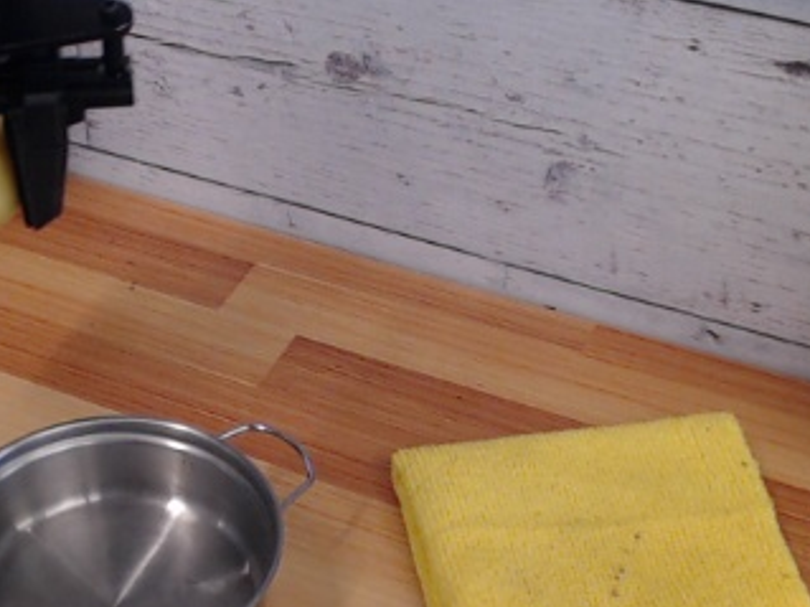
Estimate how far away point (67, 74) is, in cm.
42.0
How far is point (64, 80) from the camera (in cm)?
41.8
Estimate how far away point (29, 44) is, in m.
0.405
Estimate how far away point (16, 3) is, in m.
0.413
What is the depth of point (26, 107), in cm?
41.7
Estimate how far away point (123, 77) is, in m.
0.424
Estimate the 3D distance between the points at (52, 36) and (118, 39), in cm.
1.8
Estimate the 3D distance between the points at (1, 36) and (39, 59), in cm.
1.4
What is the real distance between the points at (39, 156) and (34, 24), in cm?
3.7
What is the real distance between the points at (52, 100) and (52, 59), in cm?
1.1
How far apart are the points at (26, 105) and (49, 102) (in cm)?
0.7
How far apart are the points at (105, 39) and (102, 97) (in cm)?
2.2
